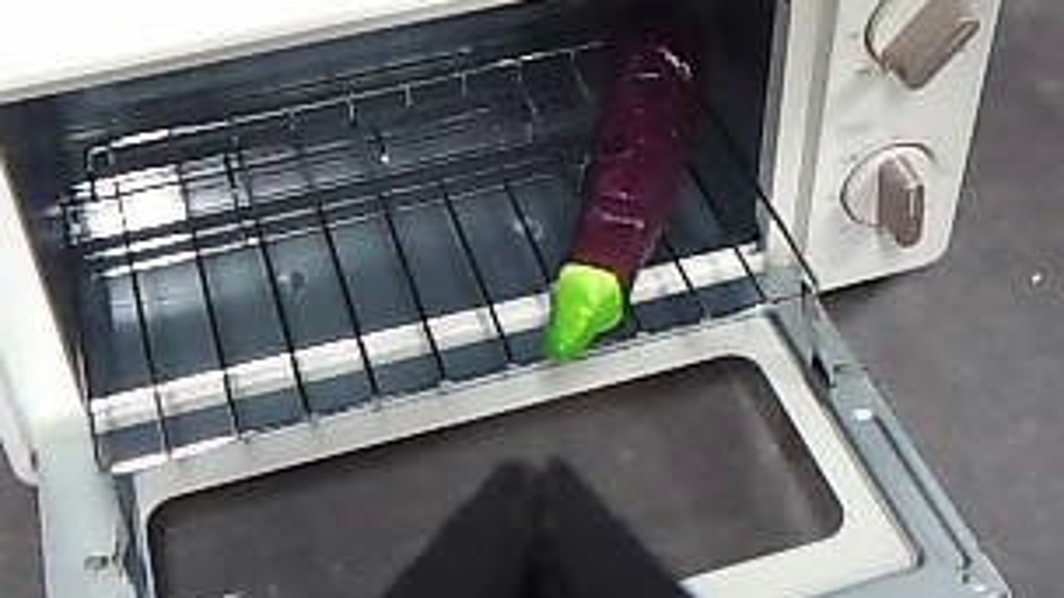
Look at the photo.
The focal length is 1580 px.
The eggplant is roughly 3.2 cm across.
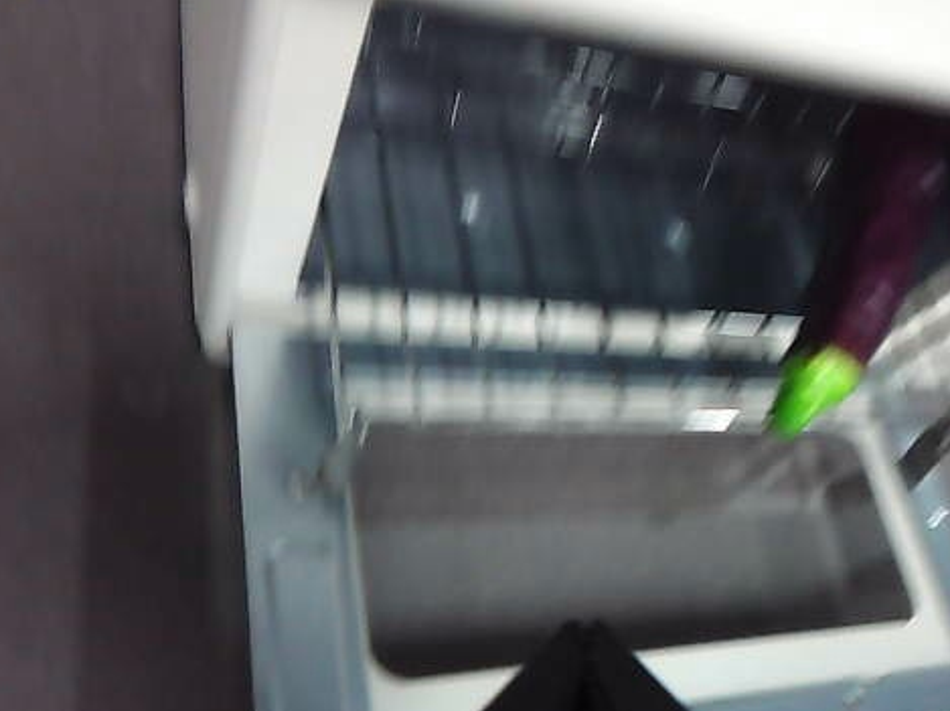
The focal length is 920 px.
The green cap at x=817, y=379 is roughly 2.2 cm across.
